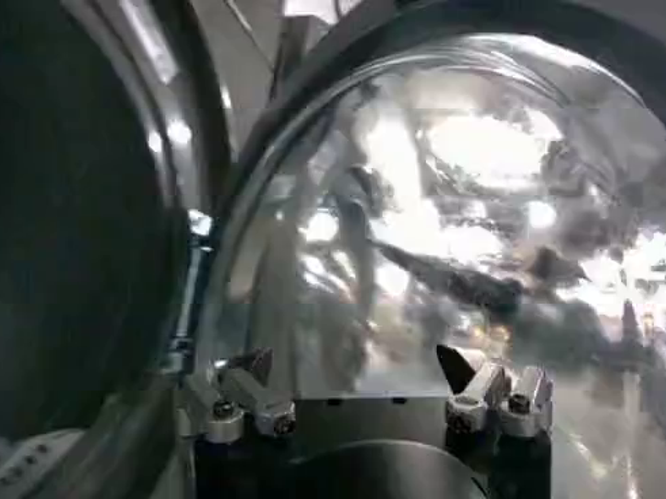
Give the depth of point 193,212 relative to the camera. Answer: roughly 48.3 centimeters
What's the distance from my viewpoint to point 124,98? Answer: roughly 40.3 centimeters
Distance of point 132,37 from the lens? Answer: roughly 38.6 centimeters
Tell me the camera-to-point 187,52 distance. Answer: roughly 42.9 centimeters
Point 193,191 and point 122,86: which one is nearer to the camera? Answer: point 122,86
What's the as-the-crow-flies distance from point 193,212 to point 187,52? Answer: roughly 15.8 centimeters
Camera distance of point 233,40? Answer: roughly 52.9 centimeters
